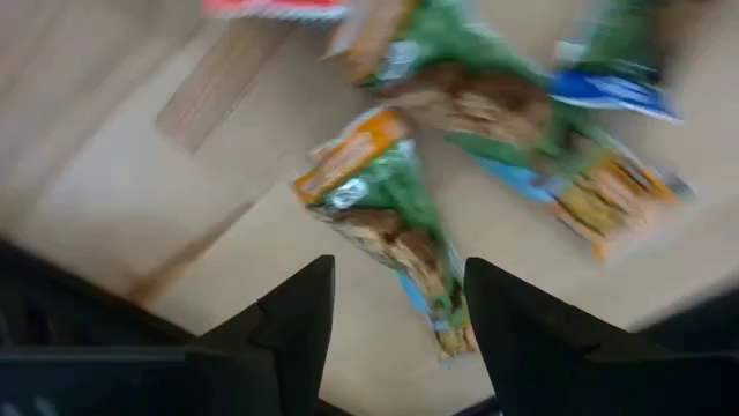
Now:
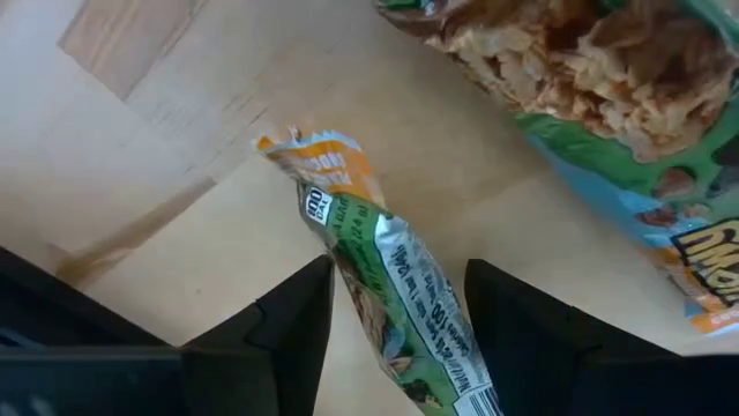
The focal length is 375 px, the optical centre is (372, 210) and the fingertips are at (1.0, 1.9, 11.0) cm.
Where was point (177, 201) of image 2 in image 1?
[227, 219]
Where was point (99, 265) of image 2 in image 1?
[162, 280]
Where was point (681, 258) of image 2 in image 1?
[564, 208]
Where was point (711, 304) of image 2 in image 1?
[596, 239]
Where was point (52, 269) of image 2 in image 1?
[124, 292]
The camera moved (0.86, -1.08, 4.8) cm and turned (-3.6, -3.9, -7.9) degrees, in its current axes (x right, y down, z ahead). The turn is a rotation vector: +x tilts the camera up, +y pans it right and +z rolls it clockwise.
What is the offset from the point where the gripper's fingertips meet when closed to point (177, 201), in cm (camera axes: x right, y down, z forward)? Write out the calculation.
Match in image 1: (227, 219)
Lens distortion: small
Corrected for the turn = (227, 219) rotated by (3.6, 3.9, 7.9) degrees = (257, 178)
Parallax in x = 257 - 177 = 80 px
Pixels from centre = 257 - 372 = -115 px
Depth = (focal length * move right - pixels from centre * move ahead) / parallax = (375 * 0.86 - (-115) * 4.8) / 80 = (322.5 - (-552)) / 80 = 874.5 / 80 = 10.9 cm
Right of the camera = (x - centre x) * depth / focal length = (177 - 372) * 10.9 / 375 = -5.7 cm
Down from the camera = (y - centre y) * depth / focal length = (201 - 210) * 10.9 / 375 = -0.3 cm
Offset = (right, down, depth) - fingertips = (-5.7, -0.3, 10.9) - (1.0, 1.9, 11.0) = (-6.7, -2.2, -0.1) cm
Between the fingers? no
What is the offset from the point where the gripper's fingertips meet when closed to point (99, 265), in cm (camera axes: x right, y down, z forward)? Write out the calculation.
Match in image 1: (162, 280)
Lens distortion: small
Corrected for the turn = (162, 280) rotated by (3.6, 3.9, 7.9) degrees = (190, 227)
Parallax in x = 190 - 99 = 91 px
Pixels from centre = 190 - 372 = -182 px
Depth = (focal length * move right - pixels from centre * move ahead) / parallax = (375 * 0.86 - (-182) * 4.8) / 91 = (322.5 - (-873.6)) / 91 = 1196.1 / 91 = 13.1 cm
Right of the camera = (x - centre x) * depth / focal length = (99 - 372) * 13.1 / 375 = -9.5 cm
Down from the camera = (y - centre y) * depth / focal length = (265 - 210) * 13.1 / 375 = 1.9 cm
Offset = (right, down, depth) - fingertips = (-9.5, 1.9, 13.1) - (1.0, 1.9, 11.0) = (-10.5, 0.0, 2.1) cm
Between the fingers? no
